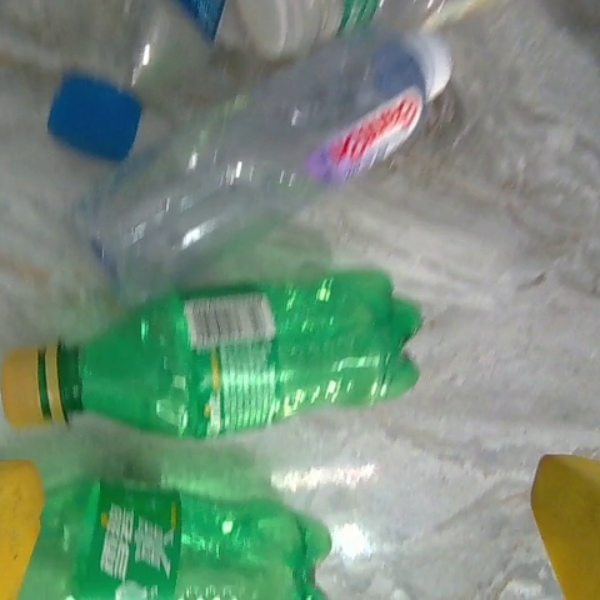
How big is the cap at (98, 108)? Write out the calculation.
Actual span ≈ 2.6 cm
Opposite edges: (81, 150), (109, 83)
Apparent span = sqrt((109 - 81)^2 + (150 - 83)^2) = 73 px
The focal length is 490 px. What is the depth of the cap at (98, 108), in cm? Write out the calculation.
Depth = focal length * actual span / apparent span = 490 * 2.6 / 73 = 17.5 cm
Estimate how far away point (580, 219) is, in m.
0.31
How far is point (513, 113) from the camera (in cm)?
28.9
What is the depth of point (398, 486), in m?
0.27
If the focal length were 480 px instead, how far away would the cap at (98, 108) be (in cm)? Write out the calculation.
Depth = focal length * actual span / apparent span = 480 * 2.6 / 73 = 17.1 cm
